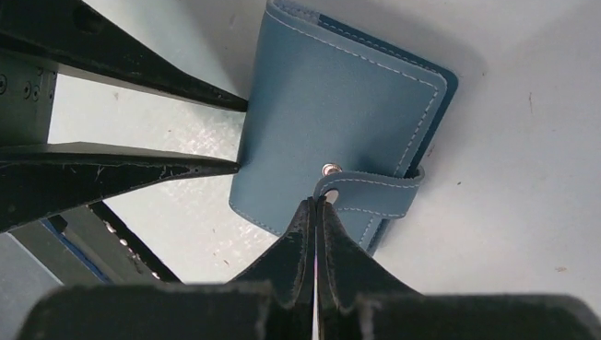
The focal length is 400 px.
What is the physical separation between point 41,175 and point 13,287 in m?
0.397

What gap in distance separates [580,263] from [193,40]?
7.61 inches

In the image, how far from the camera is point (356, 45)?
0.444ft

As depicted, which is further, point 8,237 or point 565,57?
point 8,237

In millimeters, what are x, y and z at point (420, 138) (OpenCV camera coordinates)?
(43, -11, 140)

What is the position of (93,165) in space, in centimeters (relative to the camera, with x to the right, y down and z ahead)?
(-6.5, -0.1, 12.7)

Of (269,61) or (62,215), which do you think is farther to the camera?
(62,215)

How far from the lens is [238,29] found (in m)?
0.170

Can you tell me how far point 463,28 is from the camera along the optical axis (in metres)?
0.133

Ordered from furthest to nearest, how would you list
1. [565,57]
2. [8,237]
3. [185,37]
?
[8,237] > [185,37] > [565,57]

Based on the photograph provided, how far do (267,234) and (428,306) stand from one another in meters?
0.200

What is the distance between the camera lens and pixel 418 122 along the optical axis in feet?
0.453

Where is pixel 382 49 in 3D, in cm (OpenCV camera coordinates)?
(2.9, -4.3, 13.8)

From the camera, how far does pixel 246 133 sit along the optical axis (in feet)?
0.566

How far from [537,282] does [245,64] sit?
0.162 m

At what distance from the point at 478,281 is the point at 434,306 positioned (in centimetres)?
17.3

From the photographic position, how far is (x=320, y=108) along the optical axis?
15.0cm

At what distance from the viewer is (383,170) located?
0.151 m

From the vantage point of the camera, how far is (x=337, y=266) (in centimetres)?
8.5

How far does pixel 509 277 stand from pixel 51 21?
0.195 meters

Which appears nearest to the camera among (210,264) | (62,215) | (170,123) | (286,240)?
(286,240)

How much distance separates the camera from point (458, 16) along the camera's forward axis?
13.2 cm

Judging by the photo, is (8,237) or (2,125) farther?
(8,237)
